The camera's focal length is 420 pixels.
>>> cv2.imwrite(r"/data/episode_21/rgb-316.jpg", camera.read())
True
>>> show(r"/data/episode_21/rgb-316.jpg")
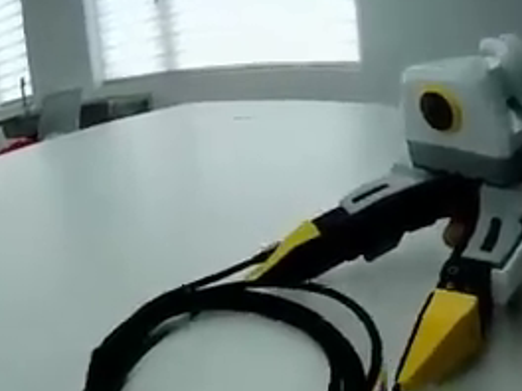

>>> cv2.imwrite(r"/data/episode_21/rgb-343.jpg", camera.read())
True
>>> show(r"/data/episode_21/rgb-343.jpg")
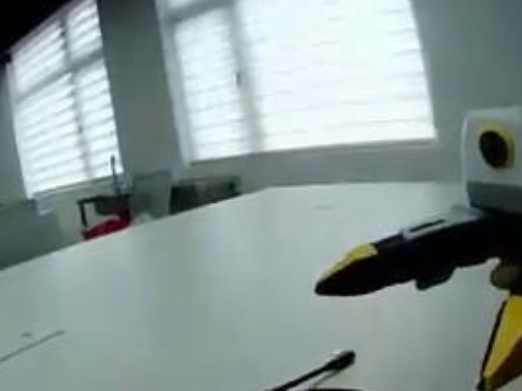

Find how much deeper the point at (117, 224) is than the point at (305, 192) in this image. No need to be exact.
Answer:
Roughly 868 mm
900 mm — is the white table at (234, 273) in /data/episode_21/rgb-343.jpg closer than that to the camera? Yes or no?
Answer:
Yes
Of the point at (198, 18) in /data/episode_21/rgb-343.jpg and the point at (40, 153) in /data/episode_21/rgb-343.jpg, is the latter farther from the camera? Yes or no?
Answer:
Yes
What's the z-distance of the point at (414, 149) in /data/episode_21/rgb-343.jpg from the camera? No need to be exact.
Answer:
Roughly 2124 mm
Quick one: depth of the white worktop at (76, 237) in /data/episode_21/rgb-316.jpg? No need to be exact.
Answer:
Roughly 356 mm
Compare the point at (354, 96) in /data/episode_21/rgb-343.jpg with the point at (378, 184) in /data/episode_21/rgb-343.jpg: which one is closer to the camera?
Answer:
The point at (378, 184) in /data/episode_21/rgb-343.jpg
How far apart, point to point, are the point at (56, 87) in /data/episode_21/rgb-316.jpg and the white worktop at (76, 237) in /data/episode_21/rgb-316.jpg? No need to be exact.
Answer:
Roughly 2952 mm
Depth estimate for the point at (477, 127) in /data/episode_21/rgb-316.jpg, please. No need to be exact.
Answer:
Roughly 199 mm
